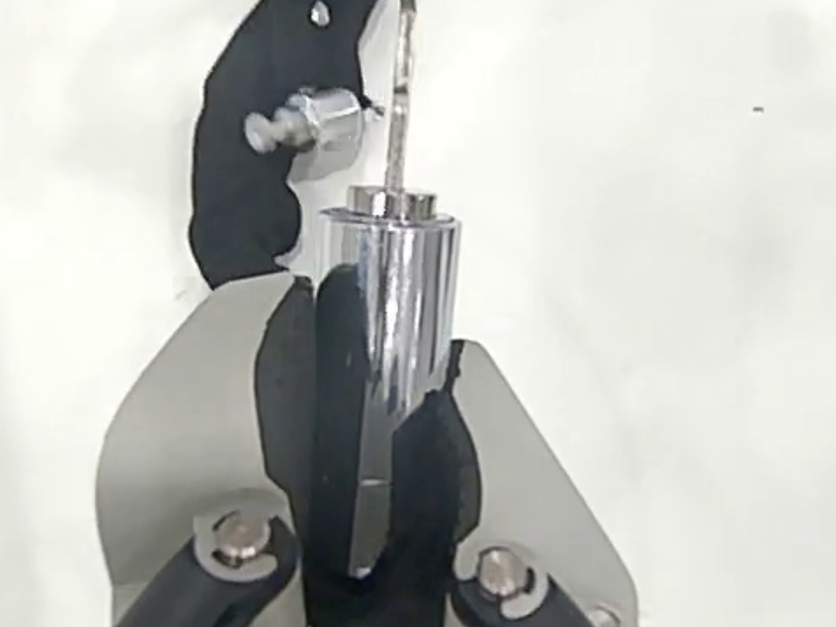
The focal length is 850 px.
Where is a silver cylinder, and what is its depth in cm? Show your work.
Location: (382, 356)
Endpoints: (370, 570), (393, 192)
Apparent size = sqrt((393 - 370)^2 + (570 - 192)^2) = 379 px
True size: about 5.3 cm
Distance = focal length * true size / apparent size = 850 * 5.3 / 379 = 11.9 cm
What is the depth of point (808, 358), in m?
0.24
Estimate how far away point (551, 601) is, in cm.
8.7
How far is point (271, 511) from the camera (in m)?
0.09
